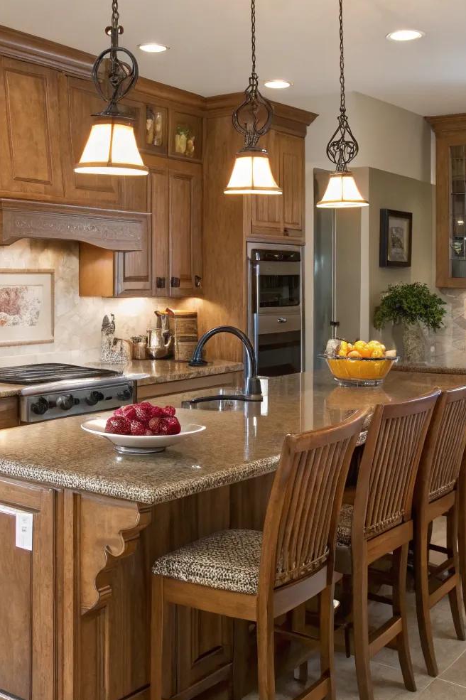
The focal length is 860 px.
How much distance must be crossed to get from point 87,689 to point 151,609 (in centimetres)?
27

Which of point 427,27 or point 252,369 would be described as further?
point 427,27

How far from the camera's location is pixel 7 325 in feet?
16.1

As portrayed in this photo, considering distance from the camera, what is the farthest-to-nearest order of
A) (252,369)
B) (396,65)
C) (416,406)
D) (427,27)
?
(396,65)
(427,27)
(252,369)
(416,406)

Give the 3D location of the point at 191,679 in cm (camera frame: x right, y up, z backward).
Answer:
(-13, -102, -275)

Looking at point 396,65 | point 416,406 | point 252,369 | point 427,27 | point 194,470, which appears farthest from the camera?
point 396,65

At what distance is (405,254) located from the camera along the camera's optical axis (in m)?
6.73

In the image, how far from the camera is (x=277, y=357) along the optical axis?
5.98m

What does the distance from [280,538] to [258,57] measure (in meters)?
3.39

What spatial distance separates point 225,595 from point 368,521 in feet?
2.34

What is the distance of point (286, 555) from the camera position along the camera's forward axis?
7.63 feet

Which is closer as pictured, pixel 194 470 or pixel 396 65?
pixel 194 470

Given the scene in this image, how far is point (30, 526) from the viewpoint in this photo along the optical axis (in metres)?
2.39

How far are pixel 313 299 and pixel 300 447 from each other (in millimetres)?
4327

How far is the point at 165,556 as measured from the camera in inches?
98.7

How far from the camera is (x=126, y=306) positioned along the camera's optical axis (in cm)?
574

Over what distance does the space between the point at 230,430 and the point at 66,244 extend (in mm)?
2714

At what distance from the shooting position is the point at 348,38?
4495mm

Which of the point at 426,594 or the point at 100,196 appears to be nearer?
the point at 426,594

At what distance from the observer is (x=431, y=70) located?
5230mm

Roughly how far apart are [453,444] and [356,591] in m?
0.87

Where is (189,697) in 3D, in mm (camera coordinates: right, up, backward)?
(-137, -1072, -2728)

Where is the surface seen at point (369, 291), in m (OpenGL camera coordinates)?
(0.99, 0.43, -6.27)
